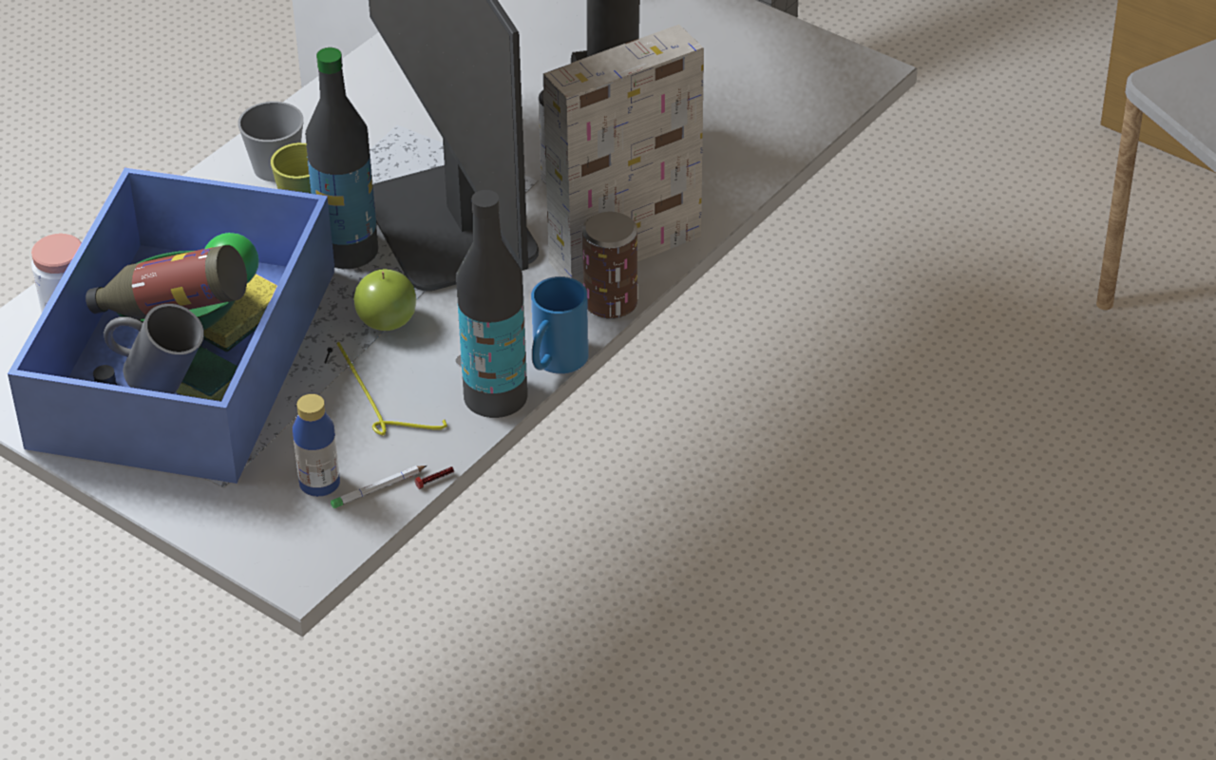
<question>What's the distance from my viewpoint to the point at (236, 527)?</question>
<answer>10.2 ft.</answer>
<question>I need to know: is the monitor seen at (473, 125) nearer the camera than the point at (119, 560) is? Answer yes or no.</question>
<answer>Yes.</answer>
<question>How far is it from the pencil seen at (376, 485) over to the point at (119, 560)?</question>
<answer>3.8 ft.</answer>
<question>Is the pencil seen at (376, 485) less than 8 ft from the camera? Answer yes or no.</question>
<answer>No.</answer>
<question>Is the gap between the camera and the point at (638, 248) smaller than 20 ft? Answer yes or no.</question>
<answer>Yes.</answer>
<question>Report the depth value at the mug seen at (159, 348).</question>
<answer>10.2 ft.</answer>
<question>Now determine: the point at (120, 450) or the point at (640, 657), which is farther from the camera?</question>
<answer>The point at (640, 657).</answer>
<question>Depth estimate for the point at (607, 318), please.</question>
<answer>11.0 ft.</answer>
